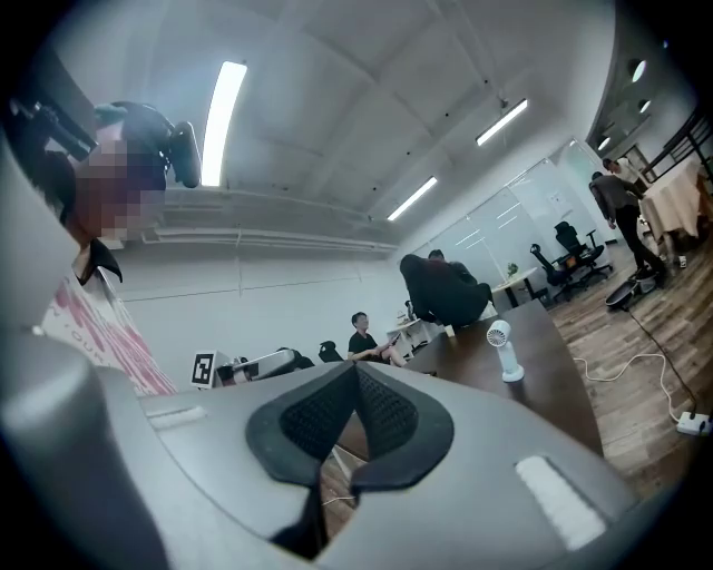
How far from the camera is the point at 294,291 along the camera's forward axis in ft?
9.209

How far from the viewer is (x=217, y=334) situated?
179.8 cm

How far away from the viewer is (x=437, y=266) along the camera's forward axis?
1.301 m

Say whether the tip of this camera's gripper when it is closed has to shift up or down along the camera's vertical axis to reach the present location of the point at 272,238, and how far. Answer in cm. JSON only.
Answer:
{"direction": "up", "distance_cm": 68.1}

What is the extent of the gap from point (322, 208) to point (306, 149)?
4.463 ft

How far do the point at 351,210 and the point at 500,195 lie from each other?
3.156 meters

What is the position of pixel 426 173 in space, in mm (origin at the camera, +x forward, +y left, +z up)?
(3358, -1607, 2446)

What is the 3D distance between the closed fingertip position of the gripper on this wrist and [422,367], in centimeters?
87.9

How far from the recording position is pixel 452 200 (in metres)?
3.459

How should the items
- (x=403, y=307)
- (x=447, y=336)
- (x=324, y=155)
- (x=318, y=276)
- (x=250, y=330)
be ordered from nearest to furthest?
(x=447, y=336), (x=250, y=330), (x=324, y=155), (x=318, y=276), (x=403, y=307)

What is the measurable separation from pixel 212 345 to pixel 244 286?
0.978 m

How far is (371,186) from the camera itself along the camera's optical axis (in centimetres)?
353.1

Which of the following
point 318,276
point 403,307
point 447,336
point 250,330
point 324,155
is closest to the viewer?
point 447,336

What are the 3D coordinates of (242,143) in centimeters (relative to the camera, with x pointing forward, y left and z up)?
(172.5, 162.9, 193.7)

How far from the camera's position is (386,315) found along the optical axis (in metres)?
3.839

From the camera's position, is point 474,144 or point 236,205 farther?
point 474,144

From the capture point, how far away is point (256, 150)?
76.28 inches

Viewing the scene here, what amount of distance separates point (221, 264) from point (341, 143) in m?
2.689

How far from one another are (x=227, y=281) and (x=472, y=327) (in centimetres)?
302.1

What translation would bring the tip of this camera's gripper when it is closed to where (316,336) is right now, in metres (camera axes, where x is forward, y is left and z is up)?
(2.536, 0.645, -0.904)

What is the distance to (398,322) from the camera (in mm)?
3899

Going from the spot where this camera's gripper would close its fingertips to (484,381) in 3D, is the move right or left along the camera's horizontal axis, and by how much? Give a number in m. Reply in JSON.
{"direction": "right", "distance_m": 0.418}

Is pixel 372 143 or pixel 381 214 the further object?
pixel 381 214

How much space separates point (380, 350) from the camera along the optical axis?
207.2 centimetres

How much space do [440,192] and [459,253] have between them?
1.596 m

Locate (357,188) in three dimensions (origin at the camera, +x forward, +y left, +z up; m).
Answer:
(3.467, -0.010, 1.997)

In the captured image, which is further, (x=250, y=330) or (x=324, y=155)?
(x=324, y=155)
